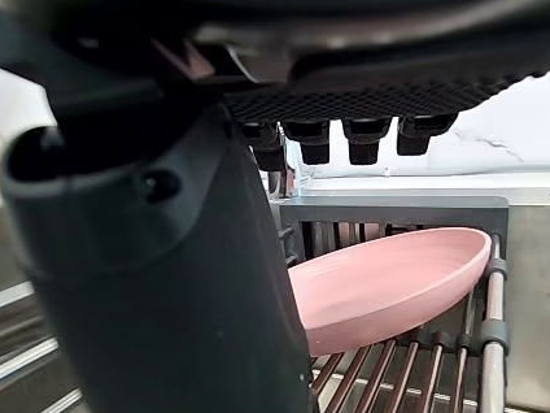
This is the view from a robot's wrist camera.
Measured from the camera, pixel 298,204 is 0.405 metres away.
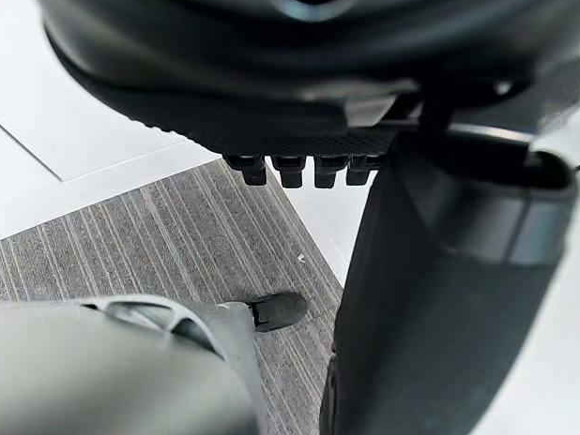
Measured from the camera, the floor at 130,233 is 0.612 metres away.
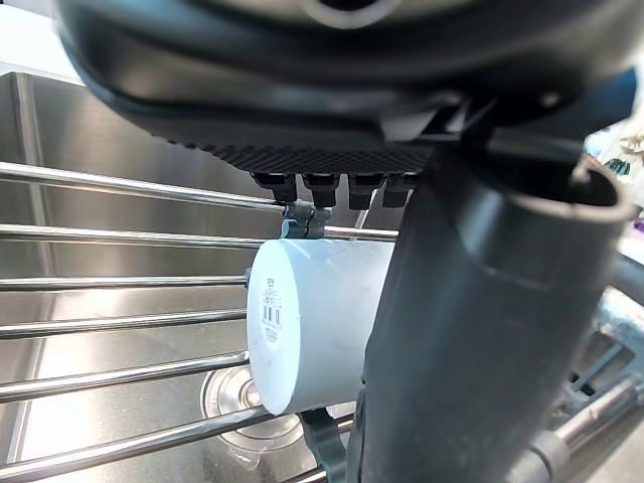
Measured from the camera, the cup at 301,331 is 0.092 metres away.
